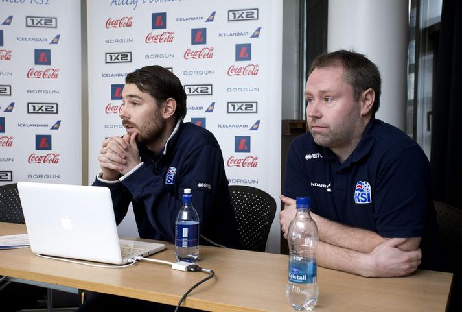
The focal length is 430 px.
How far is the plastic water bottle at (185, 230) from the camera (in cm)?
151.6
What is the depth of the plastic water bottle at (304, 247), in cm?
114.6
